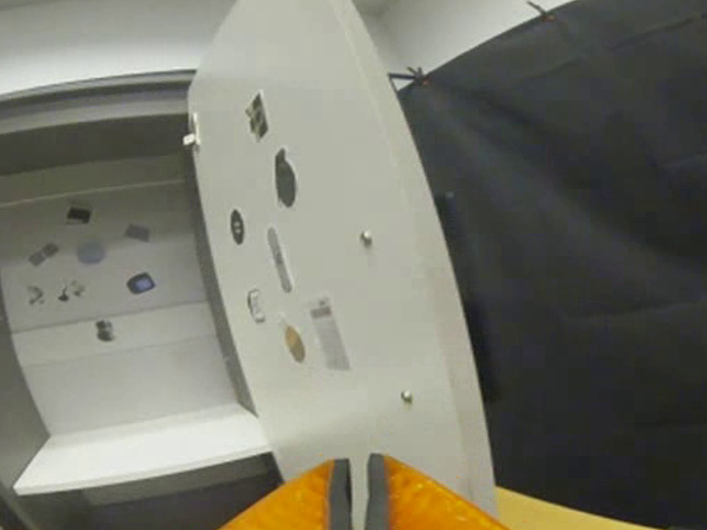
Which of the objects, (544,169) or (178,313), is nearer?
(178,313)

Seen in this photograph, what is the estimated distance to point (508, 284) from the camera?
1.268m

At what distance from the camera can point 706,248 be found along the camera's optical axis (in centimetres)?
83.7

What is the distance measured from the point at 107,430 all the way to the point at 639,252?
4.113 feet

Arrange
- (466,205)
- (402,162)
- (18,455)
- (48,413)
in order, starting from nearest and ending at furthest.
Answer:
(402,162), (18,455), (48,413), (466,205)

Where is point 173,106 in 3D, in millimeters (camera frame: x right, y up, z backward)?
(-284, 296, -649)

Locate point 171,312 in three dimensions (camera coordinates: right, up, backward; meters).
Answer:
(-0.351, -0.099, -0.828)

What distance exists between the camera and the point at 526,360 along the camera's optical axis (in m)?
1.226

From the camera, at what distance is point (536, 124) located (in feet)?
3.856

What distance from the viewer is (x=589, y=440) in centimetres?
107.0

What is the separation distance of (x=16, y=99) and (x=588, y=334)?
1.367m

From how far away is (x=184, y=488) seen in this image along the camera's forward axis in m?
0.806

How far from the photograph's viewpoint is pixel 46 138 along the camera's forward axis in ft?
1.956

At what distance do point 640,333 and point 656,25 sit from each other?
0.936 metres

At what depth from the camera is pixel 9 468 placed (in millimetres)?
429

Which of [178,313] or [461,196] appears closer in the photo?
[178,313]

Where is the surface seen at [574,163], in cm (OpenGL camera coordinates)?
(58.6, 32.5, -109.8)

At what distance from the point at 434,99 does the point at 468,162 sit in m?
0.312

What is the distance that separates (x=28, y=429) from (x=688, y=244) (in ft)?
4.677

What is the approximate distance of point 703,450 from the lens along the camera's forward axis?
2.663 ft

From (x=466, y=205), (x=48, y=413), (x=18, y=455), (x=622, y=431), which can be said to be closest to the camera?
(x=18, y=455)

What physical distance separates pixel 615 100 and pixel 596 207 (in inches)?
13.40

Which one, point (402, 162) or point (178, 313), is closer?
point (402, 162)
